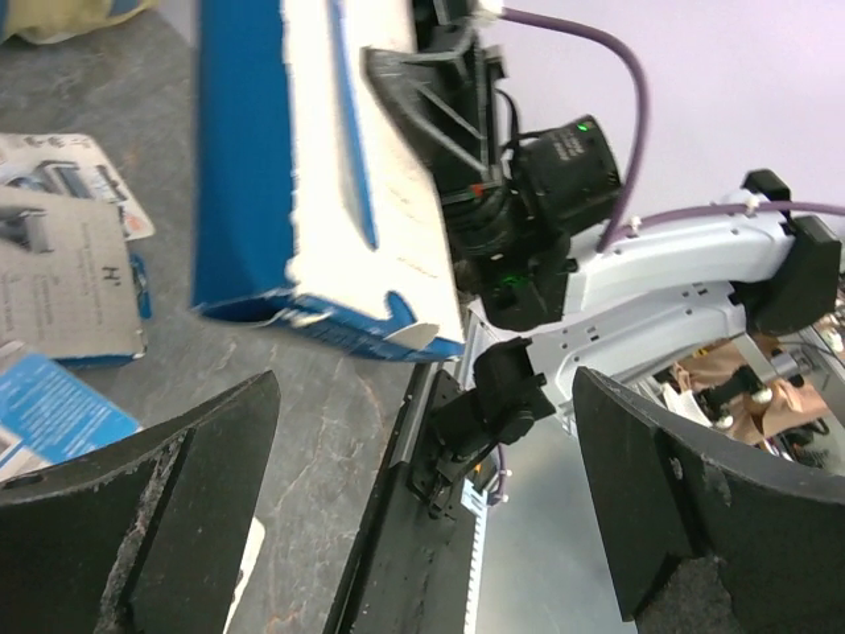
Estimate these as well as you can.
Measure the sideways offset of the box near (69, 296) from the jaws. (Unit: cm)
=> 22.3 cm left, approximately.
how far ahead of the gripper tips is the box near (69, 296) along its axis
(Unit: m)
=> Looks like 0.134 m.
